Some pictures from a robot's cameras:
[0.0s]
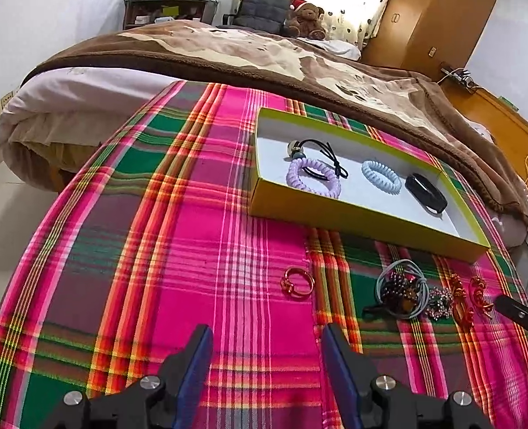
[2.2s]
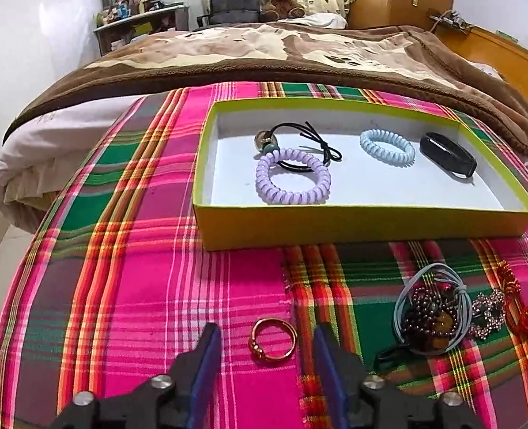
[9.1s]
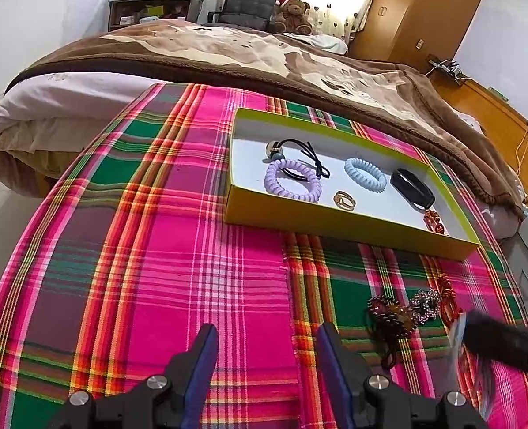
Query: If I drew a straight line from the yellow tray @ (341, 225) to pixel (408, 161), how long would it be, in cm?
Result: 21.1 cm
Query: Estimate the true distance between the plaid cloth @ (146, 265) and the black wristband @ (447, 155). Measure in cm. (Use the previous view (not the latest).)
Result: 26.8 cm
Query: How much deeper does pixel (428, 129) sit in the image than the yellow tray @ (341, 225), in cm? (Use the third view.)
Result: 73.7 cm
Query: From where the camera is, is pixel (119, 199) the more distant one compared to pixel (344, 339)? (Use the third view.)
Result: yep
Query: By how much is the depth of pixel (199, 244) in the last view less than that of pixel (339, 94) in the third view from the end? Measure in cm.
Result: 64.0 cm
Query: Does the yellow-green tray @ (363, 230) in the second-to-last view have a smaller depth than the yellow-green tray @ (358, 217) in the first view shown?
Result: yep
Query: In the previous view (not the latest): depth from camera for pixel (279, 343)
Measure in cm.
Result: 11.5 cm
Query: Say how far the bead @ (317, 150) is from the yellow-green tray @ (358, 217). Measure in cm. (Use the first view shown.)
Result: 13.3 cm
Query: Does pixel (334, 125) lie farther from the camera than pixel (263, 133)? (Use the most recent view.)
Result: yep
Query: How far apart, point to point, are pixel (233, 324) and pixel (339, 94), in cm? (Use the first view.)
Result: 86.5 cm
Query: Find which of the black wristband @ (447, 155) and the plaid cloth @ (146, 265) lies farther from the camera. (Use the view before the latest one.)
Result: the black wristband
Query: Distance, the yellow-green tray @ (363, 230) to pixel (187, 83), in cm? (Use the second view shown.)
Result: 46.2 cm
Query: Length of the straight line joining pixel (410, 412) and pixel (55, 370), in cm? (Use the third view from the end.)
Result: 15.6 cm
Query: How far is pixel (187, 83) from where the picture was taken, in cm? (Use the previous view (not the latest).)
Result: 46.8 cm
